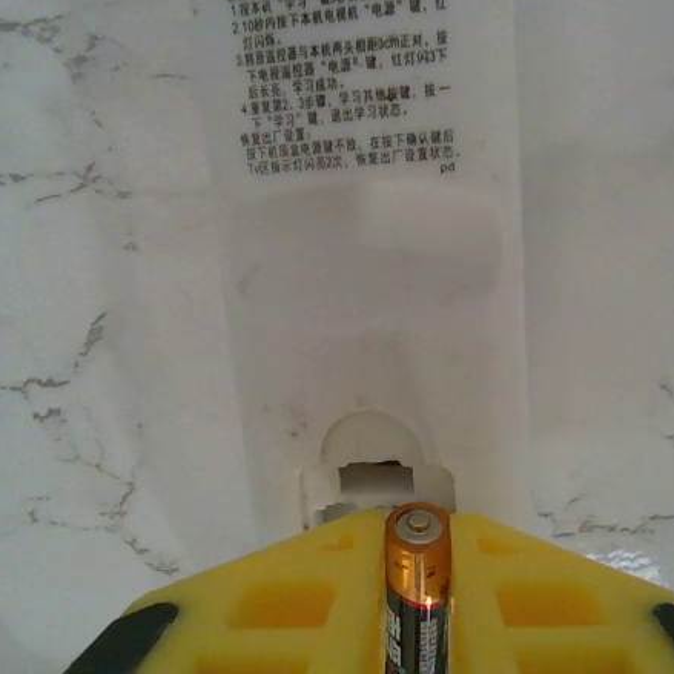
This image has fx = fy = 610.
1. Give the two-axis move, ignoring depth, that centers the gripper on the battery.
left 0.0 centimeters; up 0.7 centimeters
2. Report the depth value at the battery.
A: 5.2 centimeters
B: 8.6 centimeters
B
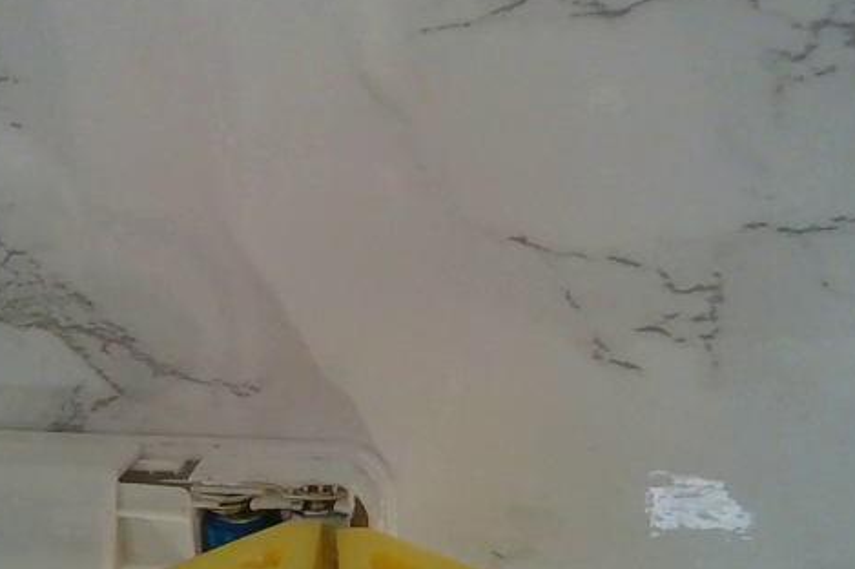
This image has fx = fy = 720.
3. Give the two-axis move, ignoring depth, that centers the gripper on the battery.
left 0.9 centimeters; up 0.4 centimeters
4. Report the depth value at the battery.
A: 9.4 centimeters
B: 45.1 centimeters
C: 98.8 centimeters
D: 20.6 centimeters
A
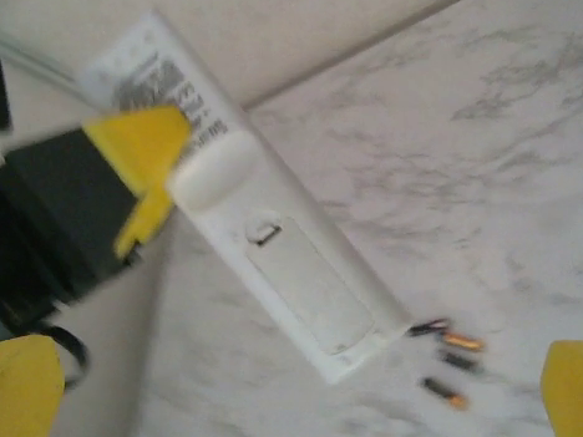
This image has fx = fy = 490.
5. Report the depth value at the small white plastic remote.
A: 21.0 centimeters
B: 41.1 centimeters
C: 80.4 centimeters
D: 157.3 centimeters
A
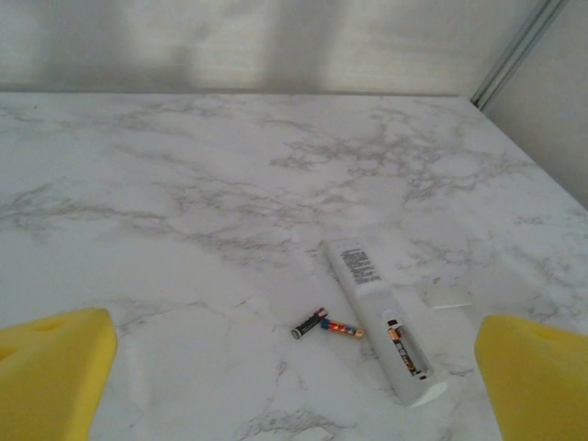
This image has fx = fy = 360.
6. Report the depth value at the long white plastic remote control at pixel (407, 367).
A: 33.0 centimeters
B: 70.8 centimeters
A
